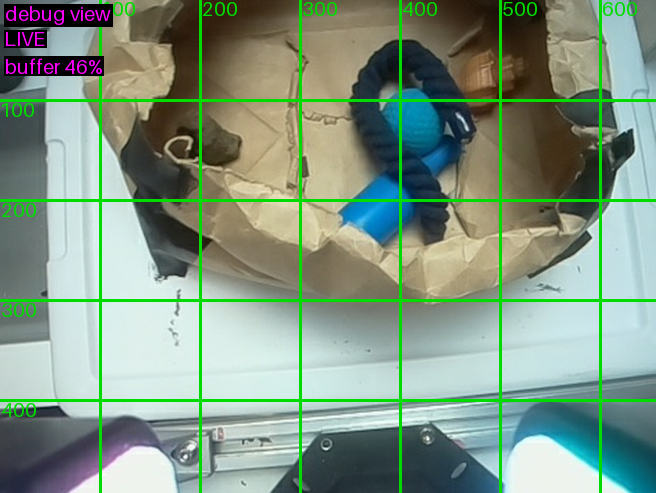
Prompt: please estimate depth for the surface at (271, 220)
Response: 19.9 cm.

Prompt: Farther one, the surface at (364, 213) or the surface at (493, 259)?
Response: The surface at (364, 213).

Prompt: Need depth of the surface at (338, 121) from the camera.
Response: 30.9 cm.

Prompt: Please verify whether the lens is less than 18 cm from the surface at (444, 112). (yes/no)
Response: No.

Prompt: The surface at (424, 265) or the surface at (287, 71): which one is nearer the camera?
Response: The surface at (424, 265).

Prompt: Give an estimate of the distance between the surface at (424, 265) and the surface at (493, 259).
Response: 3.2 cm.

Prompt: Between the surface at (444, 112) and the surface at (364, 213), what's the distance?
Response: 7.8 cm.

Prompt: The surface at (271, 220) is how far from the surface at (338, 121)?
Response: 13.5 cm.

